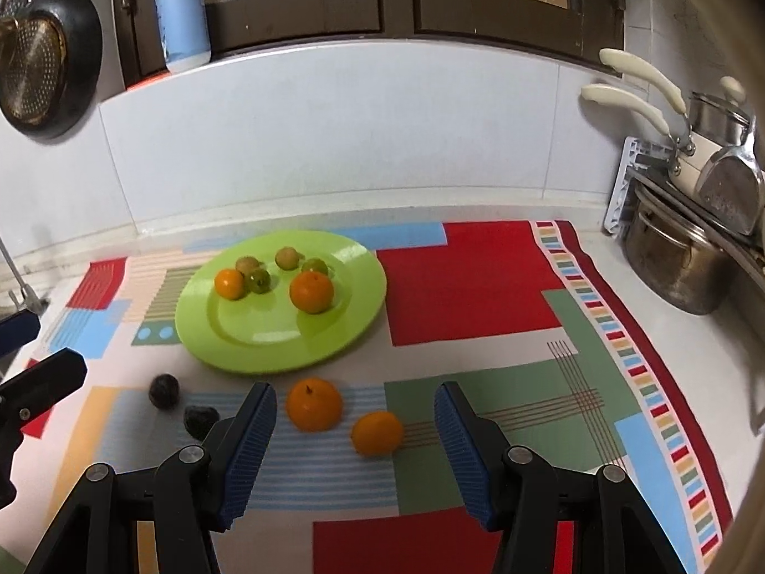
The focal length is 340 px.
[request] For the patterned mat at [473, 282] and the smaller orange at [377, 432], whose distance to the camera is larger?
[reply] The patterned mat
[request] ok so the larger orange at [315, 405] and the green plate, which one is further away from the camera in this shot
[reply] The green plate
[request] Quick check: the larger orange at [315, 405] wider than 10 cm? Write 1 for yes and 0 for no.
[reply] 0
